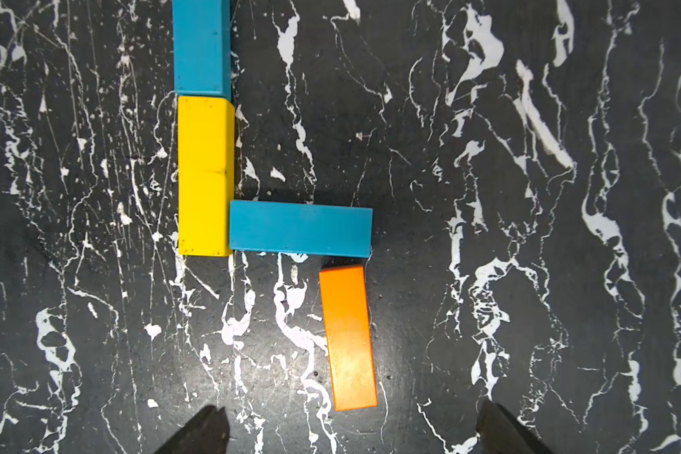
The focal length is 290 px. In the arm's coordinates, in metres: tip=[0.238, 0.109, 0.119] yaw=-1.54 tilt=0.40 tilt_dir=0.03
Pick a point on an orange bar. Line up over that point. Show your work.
Orange bar: at (349, 338)
Going straight down, the gripper lands at: (355, 324)
Offset right in the picture ≈ -0.004 m
Offset up in the picture ≈ -0.009 m
Picture right, in the arm's axes = (cos(yaw), sin(yaw)) = (cos(-1.54), sin(-1.54)) = (0.031, -1.000)
Picture up, in the arm's axes = (-sin(yaw), cos(yaw)) = (1.000, 0.031)
Move = offset right × picture right + offset up × picture up = -0.004 × (0.031, -1.000) + (-0.009) × (1.000, 0.031) = (-0.009, 0.004) m
Goal = tip + move = (0.238, 0.109) + (-0.009, 0.004) = (0.229, 0.113) m
Distance to move = √((-0.009)² + 0.004²) = 0.010 m
Lined up before moving (within 0.02 m)? 0.010 < 0.02, so yes
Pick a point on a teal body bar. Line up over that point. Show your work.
Teal body bar: at (301, 230)
Going straight down, the gripper lands at: (355, 324)
Offset right in the picture ≈ -0.034 m
Offset up in the picture ≈ 0.058 m
Picture right, in the arm's axes = (cos(yaw), sin(yaw)) = (cos(-1.54), sin(-1.54)) = (0.031, -1.000)
Picture up, in the arm's axes = (-sin(yaw), cos(yaw)) = (1.000, 0.031)
Move = offset right × picture right + offset up × picture up = -0.034 × (0.031, -1.000) + 0.058 × (1.000, 0.031) = (0.057, 0.036) m
Goal = tip + move = (0.238, 0.109) + (0.057, 0.036) = (0.295, 0.145) m
Distance to move = √(0.057² + 0.036²) = 0.067 m
Lined up before moving (within 0.02 m)? 0.067 ≥ 0.02, so no
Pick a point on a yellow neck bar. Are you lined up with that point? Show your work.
Yellow neck bar: at (206, 175)
Going straight down, the gripper lands at: (355, 324)
Offset right in the picture ≈ -0.093 m
Offset up in the picture ≈ 0.089 m
Picture right, in the arm's axes = (cos(yaw), sin(yaw)) = (cos(-1.54), sin(-1.54)) = (0.031, -1.000)
Picture up, in the arm's axes = (-sin(yaw), cos(yaw)) = (1.000, 0.031)
Move = offset right × picture right + offset up × picture up = -0.093 × (0.031, -1.000) + 0.089 × (1.000, 0.031) = (0.086, 0.096) m
Goal = tip + move = (0.238, 0.109) + (0.086, 0.096) = (0.324, 0.205) m
Distance to move = √(0.086² + 0.096²) = 0.129 m
Lined up (within 0.02 m)? 0.129 ≥ 0.02, so no
